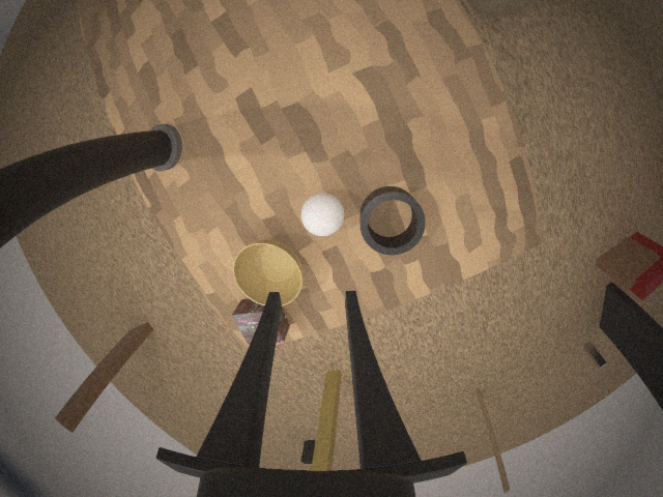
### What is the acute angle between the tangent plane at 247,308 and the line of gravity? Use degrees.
about 1°

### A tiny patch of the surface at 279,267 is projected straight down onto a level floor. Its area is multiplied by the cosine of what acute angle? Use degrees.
about 0°

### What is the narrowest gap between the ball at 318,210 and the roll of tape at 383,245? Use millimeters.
about 25 millimeters

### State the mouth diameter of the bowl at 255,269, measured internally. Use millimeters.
about 120 millimeters

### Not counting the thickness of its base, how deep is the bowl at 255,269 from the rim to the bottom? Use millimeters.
about 50 millimeters

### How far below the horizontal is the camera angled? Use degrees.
about 66°

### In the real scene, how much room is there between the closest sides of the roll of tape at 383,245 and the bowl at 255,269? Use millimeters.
about 112 millimeters

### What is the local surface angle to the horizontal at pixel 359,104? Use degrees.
about 0°

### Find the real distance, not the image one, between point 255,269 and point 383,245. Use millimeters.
about 245 millimeters

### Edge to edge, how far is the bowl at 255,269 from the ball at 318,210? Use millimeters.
about 47 millimeters

